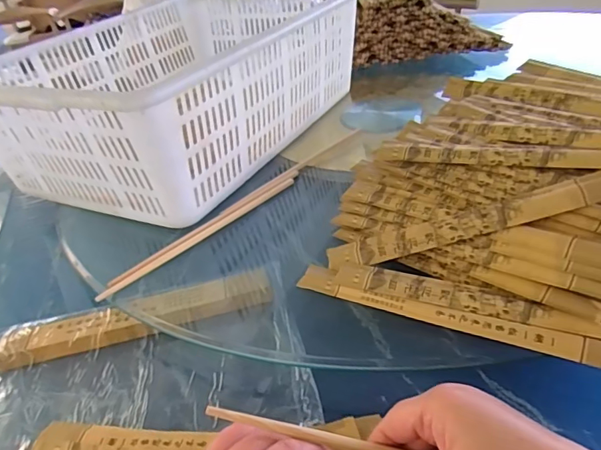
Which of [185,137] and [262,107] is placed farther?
[262,107]

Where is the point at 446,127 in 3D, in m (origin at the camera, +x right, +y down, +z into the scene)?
(0.150, -0.100, 0.497)

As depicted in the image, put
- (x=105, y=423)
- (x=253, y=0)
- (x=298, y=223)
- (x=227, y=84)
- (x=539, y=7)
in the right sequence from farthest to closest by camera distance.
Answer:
(x=539, y=7)
(x=253, y=0)
(x=298, y=223)
(x=227, y=84)
(x=105, y=423)

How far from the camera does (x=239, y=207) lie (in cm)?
54.1

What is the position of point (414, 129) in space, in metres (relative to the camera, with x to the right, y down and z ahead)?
(0.121, -0.101, 0.514)

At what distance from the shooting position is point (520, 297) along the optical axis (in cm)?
36.8

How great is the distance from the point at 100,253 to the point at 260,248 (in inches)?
11.86

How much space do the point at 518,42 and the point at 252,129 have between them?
1195 millimetres

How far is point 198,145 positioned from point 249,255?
0.171 meters

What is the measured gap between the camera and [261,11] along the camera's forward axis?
0.788 m

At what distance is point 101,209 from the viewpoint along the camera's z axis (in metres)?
0.570

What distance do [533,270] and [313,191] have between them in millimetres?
387

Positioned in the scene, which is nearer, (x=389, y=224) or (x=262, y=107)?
(x=389, y=224)

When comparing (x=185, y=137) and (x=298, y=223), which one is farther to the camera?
(x=298, y=223)

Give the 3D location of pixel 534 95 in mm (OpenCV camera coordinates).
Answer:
(255, -142, 525)

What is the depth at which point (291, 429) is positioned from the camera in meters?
0.286

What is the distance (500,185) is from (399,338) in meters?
0.160

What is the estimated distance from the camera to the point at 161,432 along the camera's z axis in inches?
14.51

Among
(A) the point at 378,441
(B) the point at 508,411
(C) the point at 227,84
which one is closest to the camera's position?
(B) the point at 508,411

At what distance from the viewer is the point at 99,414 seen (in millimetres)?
391

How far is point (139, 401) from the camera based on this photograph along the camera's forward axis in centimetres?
39.8

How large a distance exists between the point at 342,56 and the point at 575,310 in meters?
0.511

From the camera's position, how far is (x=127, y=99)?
1.311 feet
